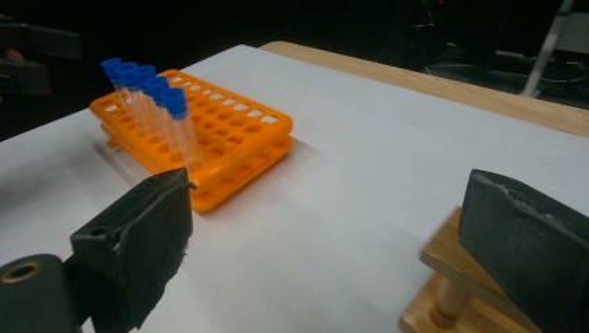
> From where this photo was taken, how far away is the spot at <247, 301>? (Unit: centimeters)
about 20.9 centimeters
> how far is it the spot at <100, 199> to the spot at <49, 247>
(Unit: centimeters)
about 6.0 centimeters
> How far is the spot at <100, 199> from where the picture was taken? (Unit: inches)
about 12.1 inches
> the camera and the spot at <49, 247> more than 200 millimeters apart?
yes
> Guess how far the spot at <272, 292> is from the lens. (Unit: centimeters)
about 21.3 centimeters
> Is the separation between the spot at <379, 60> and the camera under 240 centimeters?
yes
